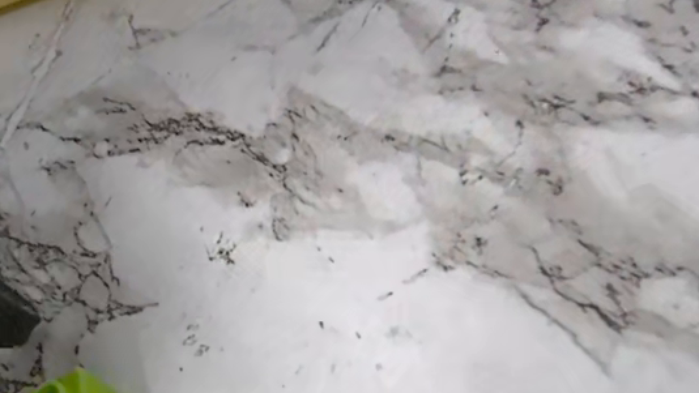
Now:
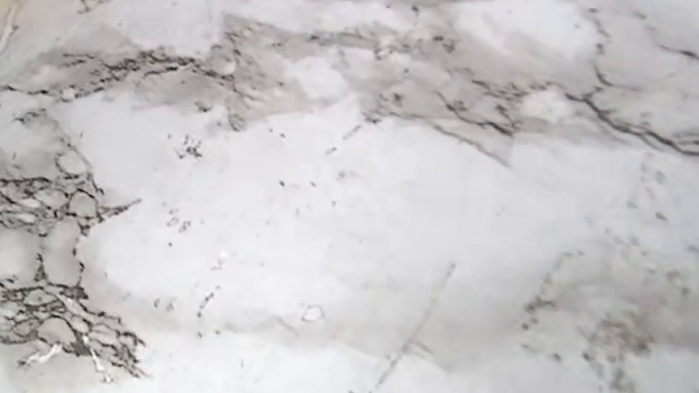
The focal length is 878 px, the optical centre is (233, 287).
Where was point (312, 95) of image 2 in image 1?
[375, 215]
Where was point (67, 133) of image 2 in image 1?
[92, 198]
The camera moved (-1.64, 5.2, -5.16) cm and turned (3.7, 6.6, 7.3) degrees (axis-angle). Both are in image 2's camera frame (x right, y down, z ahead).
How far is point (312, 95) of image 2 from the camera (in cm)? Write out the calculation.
In image 1: (375, 215)
Lens distortion: small, but non-square pixels can throw off triangulation
Estimated depth ≈ 28.2 cm
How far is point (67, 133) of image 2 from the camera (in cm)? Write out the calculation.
In image 1: (92, 198)
Lens distortion: small, but non-square pixels can throw off triangulation
Estimated depth ≈ 32.2 cm
